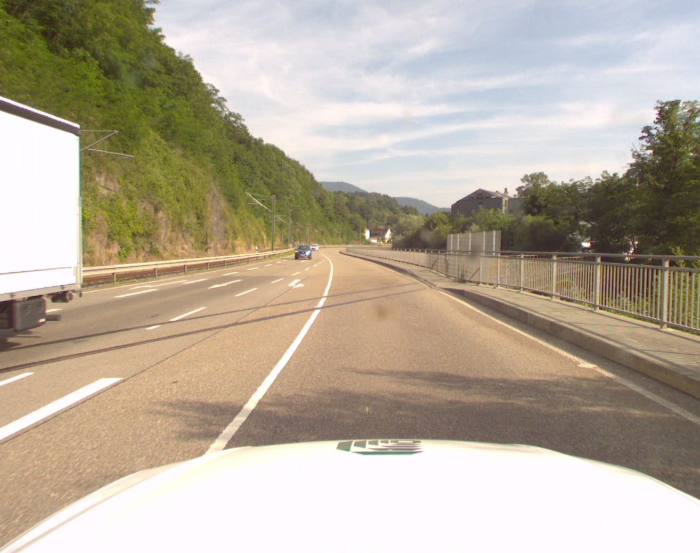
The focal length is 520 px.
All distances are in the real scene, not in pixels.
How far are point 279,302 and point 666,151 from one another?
5088cm

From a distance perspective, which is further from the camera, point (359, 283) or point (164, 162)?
point (164, 162)

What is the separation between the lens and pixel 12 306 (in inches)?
318

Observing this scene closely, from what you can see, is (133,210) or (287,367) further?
(133,210)

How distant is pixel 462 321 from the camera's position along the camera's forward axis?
34.8 feet

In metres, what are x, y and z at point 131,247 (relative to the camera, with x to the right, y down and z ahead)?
(-15.39, -2.10, 37.27)

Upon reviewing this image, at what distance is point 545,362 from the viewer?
264 inches

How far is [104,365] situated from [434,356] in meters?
4.50

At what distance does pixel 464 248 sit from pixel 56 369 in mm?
21117

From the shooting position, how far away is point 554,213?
214 ft

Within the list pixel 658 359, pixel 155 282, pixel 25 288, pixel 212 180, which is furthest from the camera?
pixel 212 180

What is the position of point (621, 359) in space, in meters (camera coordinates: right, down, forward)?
(3.47, 1.04, 6.50)

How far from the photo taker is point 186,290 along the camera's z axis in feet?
61.7

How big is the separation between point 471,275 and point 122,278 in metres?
15.9

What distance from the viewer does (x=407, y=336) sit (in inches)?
355

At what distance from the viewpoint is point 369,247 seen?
69.5m

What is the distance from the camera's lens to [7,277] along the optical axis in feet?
24.8

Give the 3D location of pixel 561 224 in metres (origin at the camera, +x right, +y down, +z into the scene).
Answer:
(30.13, -7.37, 71.66)

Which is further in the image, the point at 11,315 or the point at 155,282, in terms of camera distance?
the point at 155,282

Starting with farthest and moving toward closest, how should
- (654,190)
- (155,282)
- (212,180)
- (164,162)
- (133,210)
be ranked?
(212,180)
(654,190)
(164,162)
(133,210)
(155,282)

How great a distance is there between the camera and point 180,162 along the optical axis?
52574 mm

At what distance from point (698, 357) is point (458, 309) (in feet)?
21.5

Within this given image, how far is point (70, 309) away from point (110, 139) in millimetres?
33429
